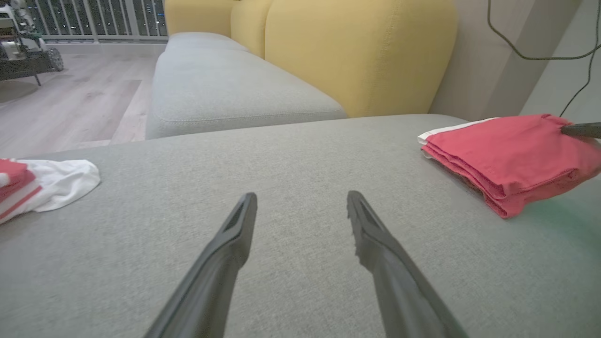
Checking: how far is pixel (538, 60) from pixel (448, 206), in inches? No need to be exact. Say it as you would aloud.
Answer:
Thirty-one inches.
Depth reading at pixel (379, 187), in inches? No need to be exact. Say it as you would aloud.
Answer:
Eleven inches.
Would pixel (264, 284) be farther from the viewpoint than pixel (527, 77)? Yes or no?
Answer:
No.
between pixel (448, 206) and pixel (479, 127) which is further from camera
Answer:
Pixel (479, 127).
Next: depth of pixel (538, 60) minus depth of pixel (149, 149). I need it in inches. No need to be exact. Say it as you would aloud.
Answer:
Thirteen inches.
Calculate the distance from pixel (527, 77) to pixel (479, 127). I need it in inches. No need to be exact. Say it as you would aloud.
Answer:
Twenty-five inches.
